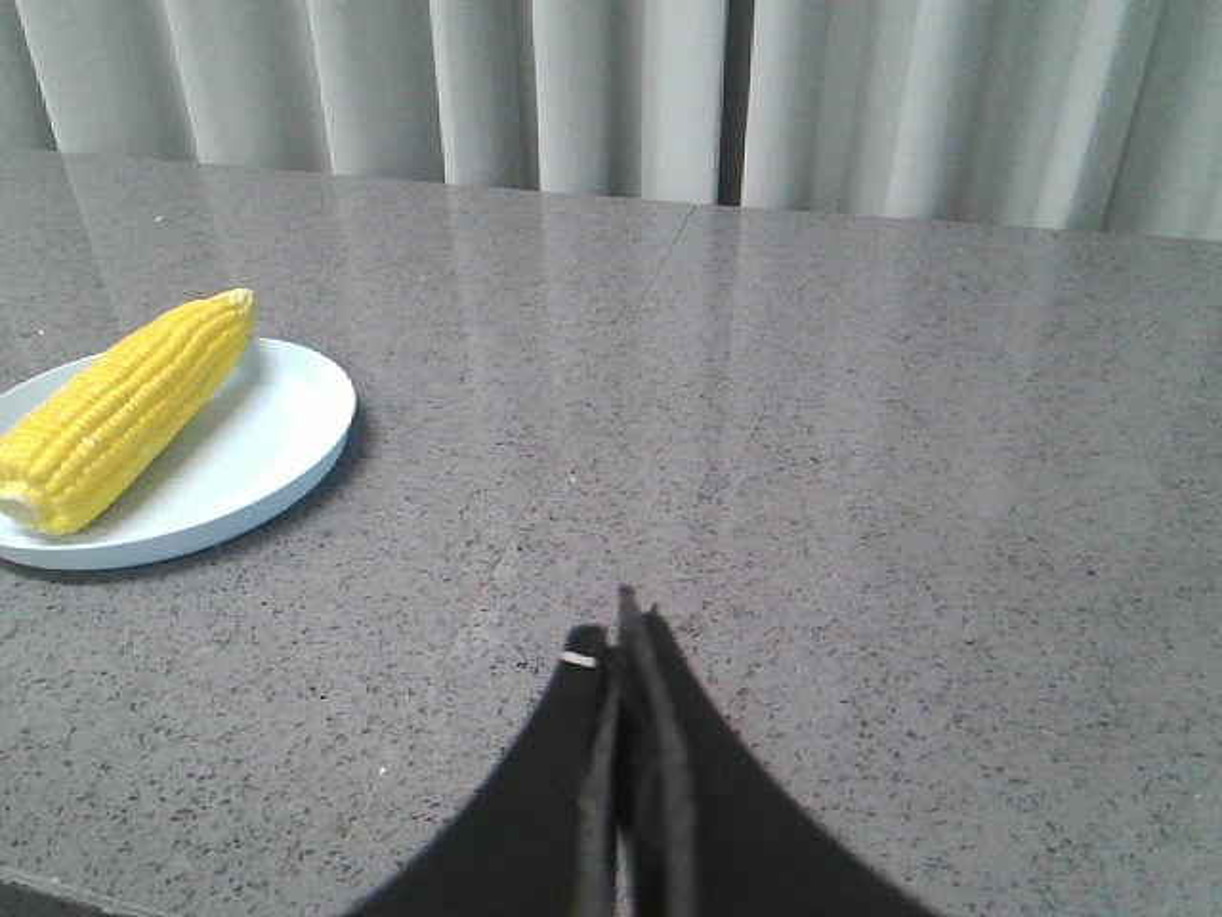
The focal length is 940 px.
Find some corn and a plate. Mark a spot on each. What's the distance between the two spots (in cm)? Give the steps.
Corn: at (79, 449), depth ≈ 39.4 cm
Plate: at (270, 434), depth ≈ 47.0 cm
Difference in the image plane ≈ 5.2 cm
Depth difference = 47.0 − 39.4 = 7.6 cm
Total distance = √(difference in the image plane² + depth difference²) = √(5.2² + 7.6²) = 9.2 cm
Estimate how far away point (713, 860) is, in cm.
6.7
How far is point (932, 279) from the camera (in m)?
0.639
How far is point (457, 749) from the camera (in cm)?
31.1
